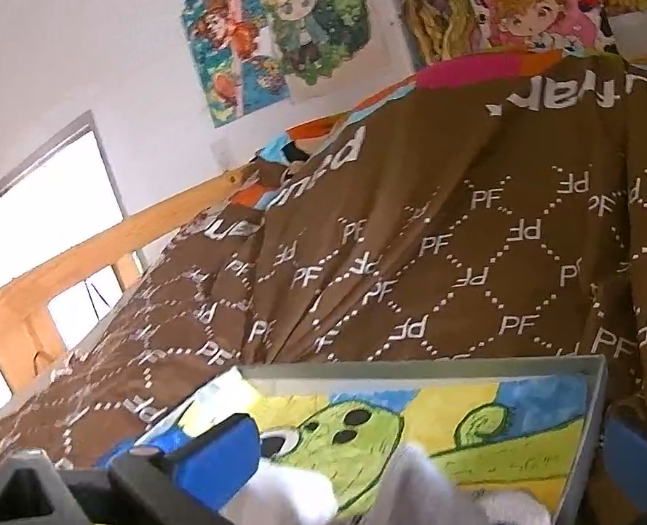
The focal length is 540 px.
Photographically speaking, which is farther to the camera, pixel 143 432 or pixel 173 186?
pixel 173 186

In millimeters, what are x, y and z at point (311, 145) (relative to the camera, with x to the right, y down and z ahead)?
(-29, -234, 1076)

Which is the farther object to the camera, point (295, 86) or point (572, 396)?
point (295, 86)

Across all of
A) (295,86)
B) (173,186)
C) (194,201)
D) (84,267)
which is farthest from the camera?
(173,186)

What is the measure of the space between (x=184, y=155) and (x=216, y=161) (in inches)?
4.63

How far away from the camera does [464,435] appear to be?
1.121 ft

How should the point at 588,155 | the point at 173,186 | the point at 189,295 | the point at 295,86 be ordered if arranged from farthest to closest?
the point at 173,186 > the point at 295,86 > the point at 189,295 > the point at 588,155

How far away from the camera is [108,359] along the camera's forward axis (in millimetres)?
577

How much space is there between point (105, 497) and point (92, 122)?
176.9 centimetres

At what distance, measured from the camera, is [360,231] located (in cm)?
60.5

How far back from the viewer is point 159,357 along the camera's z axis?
538 millimetres

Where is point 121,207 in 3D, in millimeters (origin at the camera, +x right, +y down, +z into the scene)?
(-660, -179, 1666)

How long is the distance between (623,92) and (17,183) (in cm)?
219.9

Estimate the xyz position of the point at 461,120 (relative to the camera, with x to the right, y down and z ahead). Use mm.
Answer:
(165, -177, 635)

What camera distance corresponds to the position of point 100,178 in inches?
66.69

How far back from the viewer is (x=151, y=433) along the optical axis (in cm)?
44.8

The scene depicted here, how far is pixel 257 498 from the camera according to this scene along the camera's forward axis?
0.852 feet

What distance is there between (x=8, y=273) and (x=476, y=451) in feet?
7.57

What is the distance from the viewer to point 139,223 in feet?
2.94

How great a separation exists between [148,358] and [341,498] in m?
0.29

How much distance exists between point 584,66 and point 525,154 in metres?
0.17

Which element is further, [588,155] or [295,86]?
[295,86]

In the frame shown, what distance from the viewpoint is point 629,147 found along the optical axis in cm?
46.3
